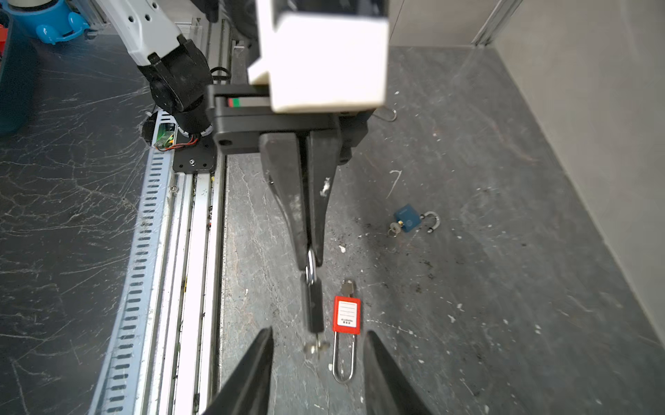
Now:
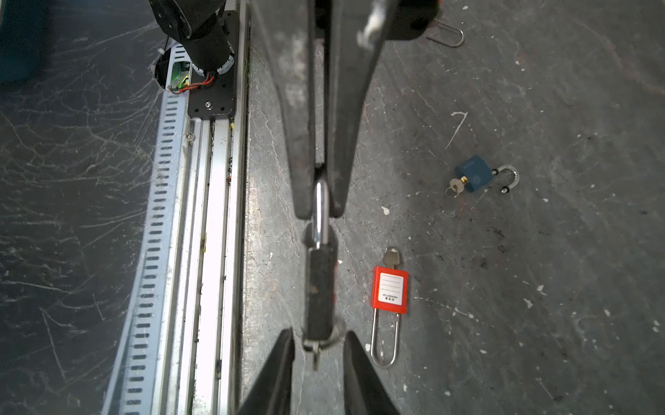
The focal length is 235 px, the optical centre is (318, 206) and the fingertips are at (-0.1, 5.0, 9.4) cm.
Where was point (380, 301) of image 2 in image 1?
[339, 325]
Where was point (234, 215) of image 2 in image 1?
[213, 257]
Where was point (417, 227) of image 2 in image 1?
[367, 261]
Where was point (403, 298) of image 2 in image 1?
[357, 321]
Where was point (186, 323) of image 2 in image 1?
[166, 360]
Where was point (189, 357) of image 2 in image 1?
[168, 393]
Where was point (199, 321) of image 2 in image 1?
[178, 357]
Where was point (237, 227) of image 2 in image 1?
[215, 268]
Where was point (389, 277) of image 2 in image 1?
[346, 304]
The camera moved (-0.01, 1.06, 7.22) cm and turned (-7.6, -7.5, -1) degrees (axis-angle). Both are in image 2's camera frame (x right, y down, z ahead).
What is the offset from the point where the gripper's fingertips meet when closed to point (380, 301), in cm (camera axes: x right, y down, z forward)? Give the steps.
In image 1: (339, 325)
Lens distortion: small
Corrected for the turn = (339, 325) rotated by (7.6, 7.5, 1) degrees = (367, 291)
Disparity in x = 367 − 380 = -13 px
Pixels from centre = 367 − 318 = 49 px
Depth = (focal length × move right − pixels from centre × move ahead) ÷ disparity = (235 × (-0.01) − 49 × 7.22) ÷ (-13) = (-2.35 − 353.78) ÷ (-13) = -356.13 ÷ (-13) = 27.4 cm
Right of the camera ≈ 7.3 cm
Down from the camera ≈ 10.4 cm
From the fingertips = (right, down, depth) − fingertips = (7.3, 10.4, 27.4) − (-0.1, 5.0, 9.4) = (7.4, 5.4, 18.0) cm
Would closing now pinch that exact spot? no
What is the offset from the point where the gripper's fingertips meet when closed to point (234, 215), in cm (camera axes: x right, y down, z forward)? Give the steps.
In image 1: (213, 257)
Lens distortion: small
Corrected for the turn = (213, 257) rotated by (7.6, 7.5, 1) degrees = (249, 222)
Disparity in x = 249 − 234 = 15 px
Pixels from centre = 249 − 318 = -69 px
Depth = (focal length × move right − pixels from centre × move ahead) ÷ disparity = (235 × (-0.01) − (-69) × 7.22) ÷ 15 = (-2.35 − (-498.18)) ÷ 15 = 495.83 ÷ 15 = 33.1 cm
Right of the camera = (x − centre x) × depth ÷ focal length = (234 − 318) × 33.1 ÷ 235 = -11.8 cm
Down from the camera = (y − centre y) × depth ÷ focal length = (215 − 206) × 33.1 ÷ 235 = 1.3 cm
From the fingertips = (right, down, depth) − fingertips = (-11.8, 1.3, 33.1) − (-0.1, 5.0, 9.4) = (-11.7, -3.7, 23.7) cm
Would closing now pinch that exact spot? no
